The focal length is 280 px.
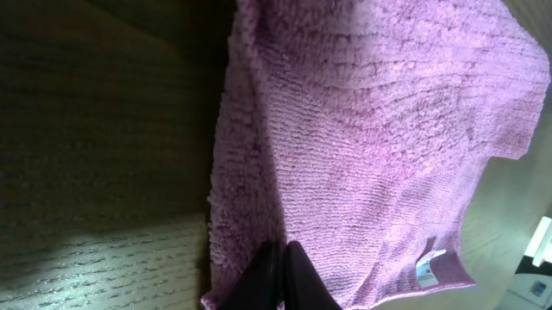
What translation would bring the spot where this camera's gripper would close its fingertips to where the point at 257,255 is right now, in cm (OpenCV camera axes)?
(-0.5, -0.5, -1.6)

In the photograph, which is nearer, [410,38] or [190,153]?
[190,153]

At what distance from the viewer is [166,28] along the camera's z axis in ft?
0.239

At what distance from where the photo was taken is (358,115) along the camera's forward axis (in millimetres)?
120

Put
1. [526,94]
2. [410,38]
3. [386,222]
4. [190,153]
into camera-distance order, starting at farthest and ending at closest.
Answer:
[526,94] > [386,222] > [410,38] > [190,153]

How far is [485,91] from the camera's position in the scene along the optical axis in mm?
182

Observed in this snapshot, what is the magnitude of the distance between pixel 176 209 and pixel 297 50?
0.067 meters

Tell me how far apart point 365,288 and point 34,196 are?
17.4cm

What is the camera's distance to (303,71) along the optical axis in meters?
0.098

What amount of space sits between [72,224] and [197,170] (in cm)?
3.7

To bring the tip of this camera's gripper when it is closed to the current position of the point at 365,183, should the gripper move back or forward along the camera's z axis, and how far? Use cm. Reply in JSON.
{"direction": "forward", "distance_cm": 4.5}

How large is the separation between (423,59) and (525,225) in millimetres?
627

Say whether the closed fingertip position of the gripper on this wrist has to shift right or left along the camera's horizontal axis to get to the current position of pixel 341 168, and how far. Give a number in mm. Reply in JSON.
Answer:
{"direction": "right", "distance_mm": 30}

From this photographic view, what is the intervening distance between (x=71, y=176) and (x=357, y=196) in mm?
117

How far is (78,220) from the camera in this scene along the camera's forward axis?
0.076 meters

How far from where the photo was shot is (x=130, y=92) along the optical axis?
0.240ft

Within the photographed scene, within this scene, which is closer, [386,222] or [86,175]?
[86,175]

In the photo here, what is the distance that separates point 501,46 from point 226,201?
192 mm

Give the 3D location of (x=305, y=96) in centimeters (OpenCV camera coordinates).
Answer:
(1.0, -2.2, 10.2)

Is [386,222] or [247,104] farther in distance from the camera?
[386,222]

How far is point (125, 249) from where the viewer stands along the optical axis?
0.285ft

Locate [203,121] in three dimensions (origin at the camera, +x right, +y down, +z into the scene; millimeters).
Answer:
(-23, -10, 87)

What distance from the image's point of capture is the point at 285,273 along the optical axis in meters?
0.079

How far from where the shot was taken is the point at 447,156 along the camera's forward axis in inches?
6.99

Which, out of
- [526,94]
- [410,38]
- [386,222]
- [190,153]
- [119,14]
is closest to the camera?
[119,14]

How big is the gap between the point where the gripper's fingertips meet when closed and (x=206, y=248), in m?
0.028

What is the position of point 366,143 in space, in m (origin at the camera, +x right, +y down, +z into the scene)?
(0.041, -0.006, 0.130)
